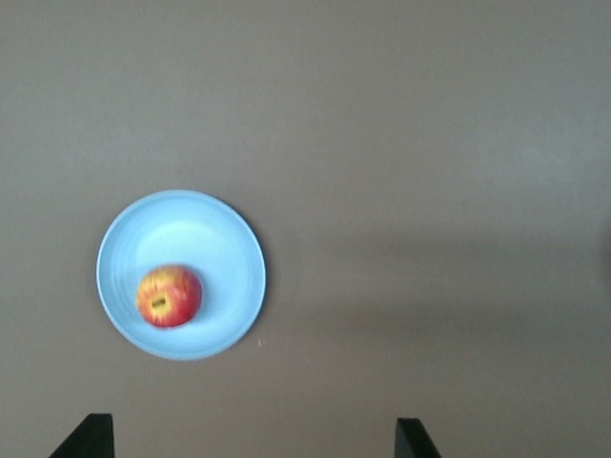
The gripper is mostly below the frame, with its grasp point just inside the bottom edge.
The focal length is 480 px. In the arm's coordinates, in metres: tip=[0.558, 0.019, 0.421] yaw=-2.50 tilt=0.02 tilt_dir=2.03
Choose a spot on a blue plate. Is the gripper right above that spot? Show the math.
Blue plate: at (189, 229)
Spot straight below the gripper: (278, 276)
Offset right in the picture ≈ -0.106 m
Offset up in the picture ≈ 0.060 m
Picture right, in the arm's axes = (cos(yaw), sin(yaw)) = (cos(-2.50), sin(-2.50)) = (-0.801, -0.598)
Picture up, in the arm's axes = (-sin(yaw), cos(yaw)) = (0.598, -0.801)
Move = offset right × picture right + offset up × picture up = -0.106 × (-0.801, -0.598) + 0.060 × (0.598, -0.801) = (0.121, 0.015) m
Target = tip + move = (0.558, 0.019) + (0.121, 0.015) = (0.679, 0.034) m
Length of the move = √(0.121² + 0.015²) = 0.122 m
Lined up (within 0.02 m)? 0.122 ≥ 0.02, so no
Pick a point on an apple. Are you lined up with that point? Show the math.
Apple: at (170, 289)
Spot straight below the gripper: (278, 276)
Offset right in the picture ≈ -0.117 m
Offset up in the picture ≈ -0.003 m
Picture right, in the arm's axes = (cos(yaw), sin(yaw)) = (cos(-2.50), sin(-2.50)) = (-0.801, -0.598)
Picture up, in the arm's axes = (-sin(yaw), cos(yaw)) = (0.598, -0.801)
Move = offset right × picture right + offset up × picture up = -0.117 × (-0.801, -0.598) + (-0.003) × (0.598, -0.801) = (0.092, 0.072) m
Target = tip + move = (0.558, 0.019) + (0.092, 0.072) = (0.650, 0.091) m
Length of the move = √(0.092² + 0.072²) = 0.117 m
Lined up (within 0.02 m)? 0.117 ≥ 0.02, so no
